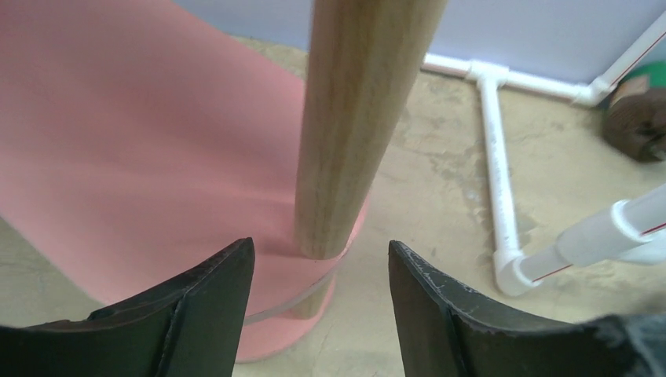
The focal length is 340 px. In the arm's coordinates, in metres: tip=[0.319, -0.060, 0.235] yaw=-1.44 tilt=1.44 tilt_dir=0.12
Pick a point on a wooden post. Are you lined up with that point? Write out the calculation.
Wooden post: at (371, 39)
Where the gripper would land if lowered straight down: (320, 245)
Error right in the image ≈ 0.001 m
Error up in the image ≈ 0.003 m
Image right, in the arm's axes = (cos(yaw), sin(yaw)) = (cos(-1.44), sin(-1.44)) = (0.130, -0.991)
Image up, in the arm's axes = (-sin(yaw), cos(yaw)) = (0.991, 0.130)
Move = error right × image right + error up × image up = 0.001 × (0.130, -0.991) + 0.003 × (0.991, 0.130) = (0.003, -0.001) m
New position = tip + move = (0.319, -0.060) + (0.003, -0.001) = (0.322, -0.061) m
Distance to move = √(0.003² + (-0.001)²) = 0.003 m
Lined up (within 0.02 m)? 0.003 < 0.02, so yes
